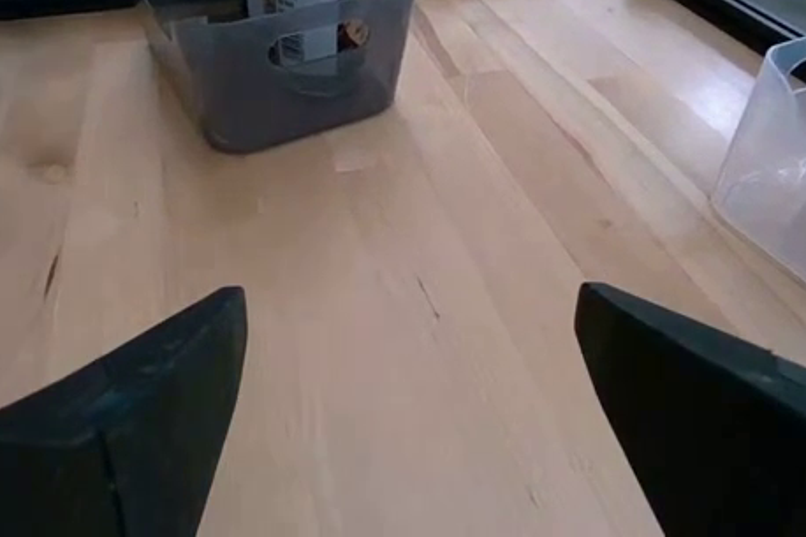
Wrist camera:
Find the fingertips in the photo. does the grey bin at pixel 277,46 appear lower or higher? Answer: higher
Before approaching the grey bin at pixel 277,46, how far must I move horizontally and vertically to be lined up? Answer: left: 5.2 cm, up: 3.6 cm
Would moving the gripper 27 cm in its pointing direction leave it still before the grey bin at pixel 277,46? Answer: no
